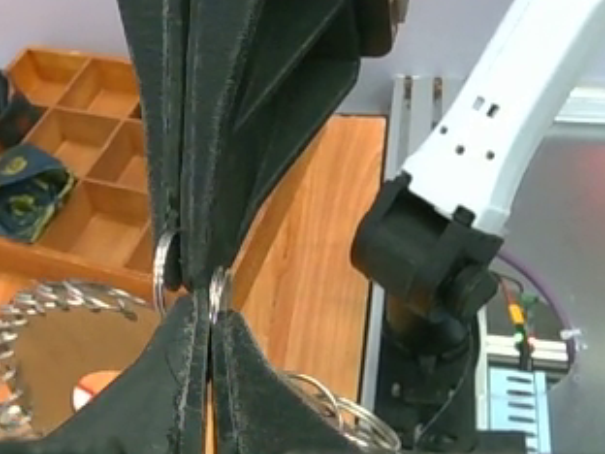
Q1. Camera distance of point column 175, row 317?
A1. Around 0.129 metres.

Q2. Report the depth value at point column 140, row 272.
A2. The camera is 0.593 metres from point column 140, row 272.

Q3. Measure how far point column 497, row 222 and point column 175, row 317 are from each other.
A3. I get 0.383 metres.

